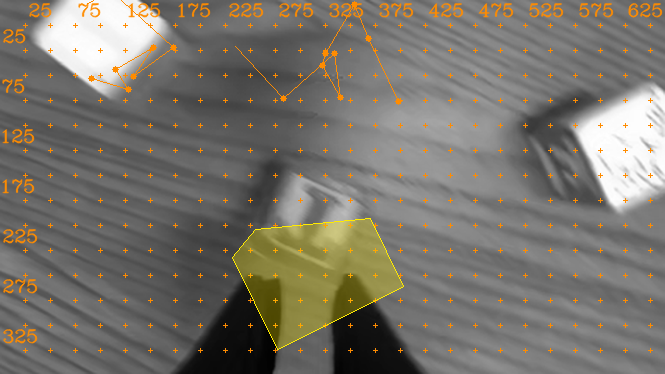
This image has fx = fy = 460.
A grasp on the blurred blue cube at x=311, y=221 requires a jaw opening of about 0.032 meters.
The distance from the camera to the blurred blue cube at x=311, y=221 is 0.144 meters.
